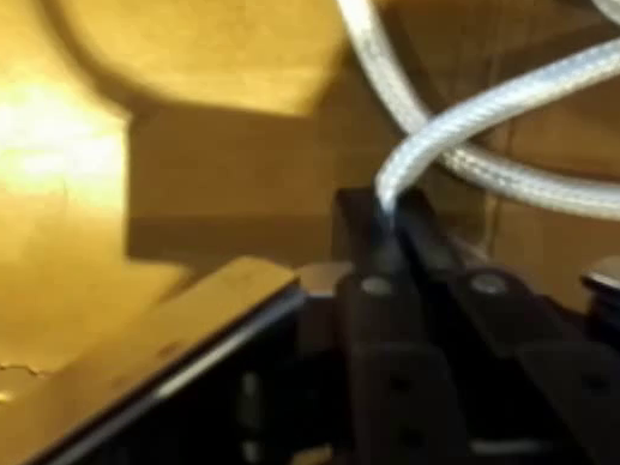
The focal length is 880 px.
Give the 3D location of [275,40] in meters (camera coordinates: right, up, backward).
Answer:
(-0.006, 0.034, -0.154)

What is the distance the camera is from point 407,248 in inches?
5.61

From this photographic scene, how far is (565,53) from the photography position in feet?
0.498

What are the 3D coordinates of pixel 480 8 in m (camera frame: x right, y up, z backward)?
(0.029, 0.038, -0.150)

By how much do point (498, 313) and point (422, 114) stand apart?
0.049 meters

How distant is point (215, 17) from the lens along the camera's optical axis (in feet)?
0.503

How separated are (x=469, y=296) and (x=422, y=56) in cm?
4.9

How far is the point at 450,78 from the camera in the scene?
155 mm

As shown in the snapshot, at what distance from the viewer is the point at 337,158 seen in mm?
162

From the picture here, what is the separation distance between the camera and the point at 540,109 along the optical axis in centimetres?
15.8

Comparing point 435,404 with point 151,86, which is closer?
point 435,404

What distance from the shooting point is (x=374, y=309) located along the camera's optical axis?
11.7 centimetres

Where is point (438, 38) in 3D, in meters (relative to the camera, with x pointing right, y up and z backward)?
(0.022, 0.034, -0.152)

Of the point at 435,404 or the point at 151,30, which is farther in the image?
the point at 151,30

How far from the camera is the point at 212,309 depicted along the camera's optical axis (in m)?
0.116

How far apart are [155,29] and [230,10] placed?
1.4cm

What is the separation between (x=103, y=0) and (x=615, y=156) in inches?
3.77

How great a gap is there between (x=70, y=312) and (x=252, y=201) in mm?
44

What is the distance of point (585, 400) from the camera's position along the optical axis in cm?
9.6

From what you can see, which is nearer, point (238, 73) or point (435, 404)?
point (435, 404)

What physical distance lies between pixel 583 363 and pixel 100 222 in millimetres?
99
